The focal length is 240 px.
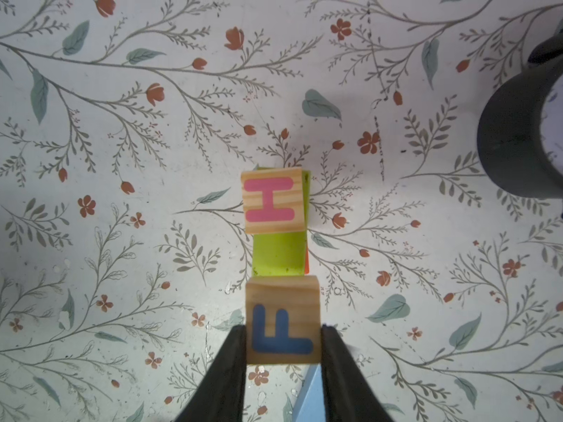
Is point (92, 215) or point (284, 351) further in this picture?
point (92, 215)

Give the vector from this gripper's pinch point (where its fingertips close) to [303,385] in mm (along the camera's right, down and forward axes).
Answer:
(18, 88, 105)

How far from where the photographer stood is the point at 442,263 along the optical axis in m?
0.18

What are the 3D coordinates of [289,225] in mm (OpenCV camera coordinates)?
(4, 7, 115)

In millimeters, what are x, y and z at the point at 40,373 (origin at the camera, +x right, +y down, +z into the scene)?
(-217, 138, 220)

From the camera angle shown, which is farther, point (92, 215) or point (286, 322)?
point (92, 215)

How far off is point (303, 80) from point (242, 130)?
6.0cm

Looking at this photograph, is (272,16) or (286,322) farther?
(272,16)

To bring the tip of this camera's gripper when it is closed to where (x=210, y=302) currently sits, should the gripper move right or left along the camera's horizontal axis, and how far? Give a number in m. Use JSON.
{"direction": "left", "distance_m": 0.059}

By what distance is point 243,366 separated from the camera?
0.286 feet

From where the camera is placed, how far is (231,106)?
0.18m

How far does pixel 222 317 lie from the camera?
202 mm

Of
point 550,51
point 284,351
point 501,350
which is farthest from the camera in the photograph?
point 501,350

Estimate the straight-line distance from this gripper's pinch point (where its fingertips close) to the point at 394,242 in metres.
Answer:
0.13

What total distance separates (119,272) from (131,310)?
0.03 meters

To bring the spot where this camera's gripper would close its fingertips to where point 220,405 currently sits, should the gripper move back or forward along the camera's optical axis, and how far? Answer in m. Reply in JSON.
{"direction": "back", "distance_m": 0.035}

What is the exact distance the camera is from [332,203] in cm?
18.6

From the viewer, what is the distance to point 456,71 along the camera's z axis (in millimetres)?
170

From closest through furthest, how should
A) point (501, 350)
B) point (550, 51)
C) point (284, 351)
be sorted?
point (284, 351), point (550, 51), point (501, 350)

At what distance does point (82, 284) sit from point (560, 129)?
369 millimetres

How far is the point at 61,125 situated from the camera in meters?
0.20

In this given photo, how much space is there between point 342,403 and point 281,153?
0.500 feet

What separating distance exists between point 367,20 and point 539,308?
0.24 m

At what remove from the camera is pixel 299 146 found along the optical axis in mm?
184

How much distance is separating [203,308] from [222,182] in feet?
0.33

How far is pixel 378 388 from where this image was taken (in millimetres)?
198

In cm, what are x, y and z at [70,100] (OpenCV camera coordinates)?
(-17.3, -8.5, 19.4)
